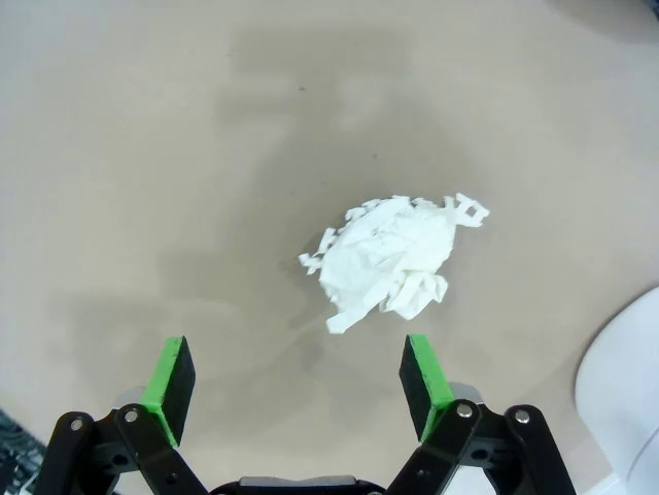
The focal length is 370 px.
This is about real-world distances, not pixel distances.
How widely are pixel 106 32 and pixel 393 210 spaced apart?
0.547 ft

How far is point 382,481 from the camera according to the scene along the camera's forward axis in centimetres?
26.8

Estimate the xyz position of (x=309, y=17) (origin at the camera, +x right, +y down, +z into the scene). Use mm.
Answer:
(-9, -106, 143)

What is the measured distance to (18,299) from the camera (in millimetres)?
191

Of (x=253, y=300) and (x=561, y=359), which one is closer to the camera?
(x=253, y=300)

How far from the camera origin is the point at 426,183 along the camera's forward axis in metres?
0.17

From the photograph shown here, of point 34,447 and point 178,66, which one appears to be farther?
point 34,447

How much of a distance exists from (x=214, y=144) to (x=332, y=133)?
0.06 meters

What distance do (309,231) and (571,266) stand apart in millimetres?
160

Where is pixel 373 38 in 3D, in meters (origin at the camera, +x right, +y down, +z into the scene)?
(0.019, -0.097, 0.148)

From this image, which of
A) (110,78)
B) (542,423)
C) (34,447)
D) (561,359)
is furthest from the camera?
(34,447)

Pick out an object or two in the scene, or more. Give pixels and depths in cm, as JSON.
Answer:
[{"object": "tan table", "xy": [155, 155], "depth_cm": 16.3}, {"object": "crumpled white paper wad", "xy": [391, 268], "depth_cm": 16.0}]

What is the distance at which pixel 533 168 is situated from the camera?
0.567 feet

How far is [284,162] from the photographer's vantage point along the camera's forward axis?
0.553ft

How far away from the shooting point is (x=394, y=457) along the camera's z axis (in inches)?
10.05

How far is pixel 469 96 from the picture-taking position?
0.16m

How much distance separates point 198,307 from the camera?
0.645ft

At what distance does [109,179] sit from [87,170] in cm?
1.5
